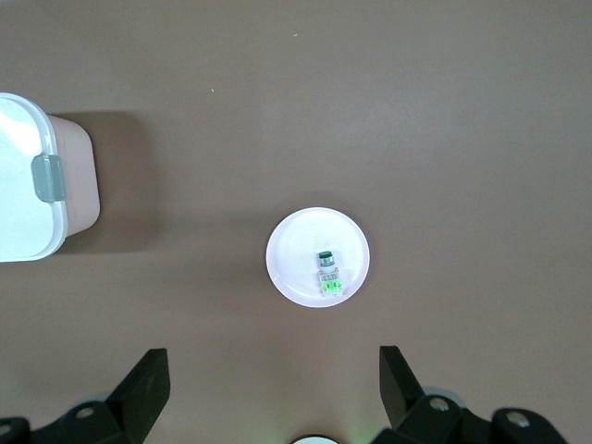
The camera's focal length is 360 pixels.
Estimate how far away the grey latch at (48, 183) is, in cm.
48.5
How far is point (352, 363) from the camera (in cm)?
68.9
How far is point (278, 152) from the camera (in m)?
0.628
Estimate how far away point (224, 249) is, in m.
0.663
